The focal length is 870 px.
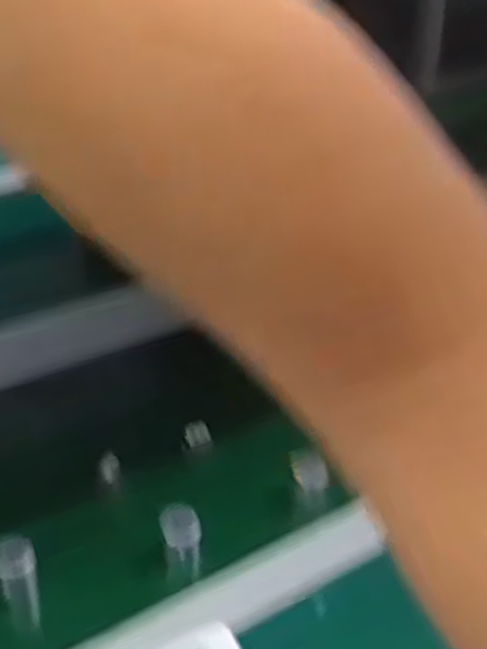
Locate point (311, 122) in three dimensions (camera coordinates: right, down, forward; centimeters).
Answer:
(1.5, -4.5, 18.9)

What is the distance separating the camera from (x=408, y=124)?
7.53 inches

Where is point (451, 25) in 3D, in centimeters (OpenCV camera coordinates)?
(43.3, -62.2, 172.9)

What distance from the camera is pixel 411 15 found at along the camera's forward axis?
145.1 cm

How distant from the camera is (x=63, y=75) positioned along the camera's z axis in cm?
19.8

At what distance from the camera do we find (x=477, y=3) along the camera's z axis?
1669 millimetres

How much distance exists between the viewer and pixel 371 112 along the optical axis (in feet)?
0.623

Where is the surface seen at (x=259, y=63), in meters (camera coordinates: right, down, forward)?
(0.004, -0.059, 0.190)

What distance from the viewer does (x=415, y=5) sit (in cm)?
143.9

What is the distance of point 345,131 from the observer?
189 mm

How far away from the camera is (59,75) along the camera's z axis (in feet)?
0.652

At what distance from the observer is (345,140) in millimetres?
189
